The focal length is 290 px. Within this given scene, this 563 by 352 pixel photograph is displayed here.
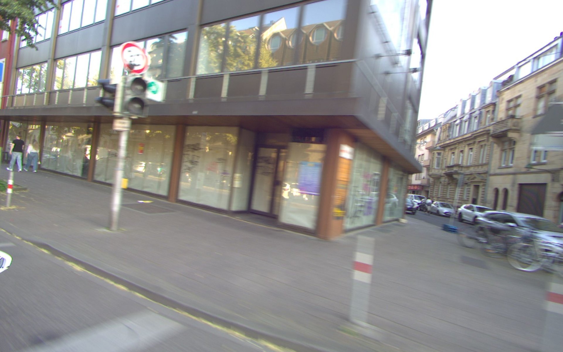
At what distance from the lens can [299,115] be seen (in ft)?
21.1

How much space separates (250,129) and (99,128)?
28.4ft

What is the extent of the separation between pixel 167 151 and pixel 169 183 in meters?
1.21

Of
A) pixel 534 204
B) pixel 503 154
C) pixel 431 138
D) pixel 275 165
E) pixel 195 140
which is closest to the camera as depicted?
pixel 275 165

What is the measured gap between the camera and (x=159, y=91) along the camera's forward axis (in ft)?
21.6

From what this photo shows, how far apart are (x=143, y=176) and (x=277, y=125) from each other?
6718 millimetres

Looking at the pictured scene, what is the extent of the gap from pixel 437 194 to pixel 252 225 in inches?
1603

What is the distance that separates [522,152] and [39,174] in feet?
115

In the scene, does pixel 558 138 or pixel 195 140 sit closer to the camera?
pixel 558 138

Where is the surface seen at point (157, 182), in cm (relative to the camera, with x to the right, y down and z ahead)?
(-483, -4, 1115)

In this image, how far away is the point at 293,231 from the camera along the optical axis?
788 centimetres

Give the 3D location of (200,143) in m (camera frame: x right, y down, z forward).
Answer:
(-2.86, -1.37, 10.06)

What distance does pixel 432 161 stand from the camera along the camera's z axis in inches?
1676

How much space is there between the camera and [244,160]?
31.3ft

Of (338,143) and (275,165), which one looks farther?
(275,165)

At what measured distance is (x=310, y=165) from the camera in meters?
7.77

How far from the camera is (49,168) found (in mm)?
16231

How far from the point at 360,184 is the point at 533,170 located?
23.0 metres

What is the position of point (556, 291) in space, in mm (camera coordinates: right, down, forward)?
(5503, 2082, 5824)

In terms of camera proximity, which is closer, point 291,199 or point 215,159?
point 291,199

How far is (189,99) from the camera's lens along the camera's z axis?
8.56m

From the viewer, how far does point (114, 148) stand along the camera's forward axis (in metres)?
12.9

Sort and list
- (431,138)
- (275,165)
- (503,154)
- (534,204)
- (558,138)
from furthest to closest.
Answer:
(431,138) → (503,154) → (534,204) → (275,165) → (558,138)
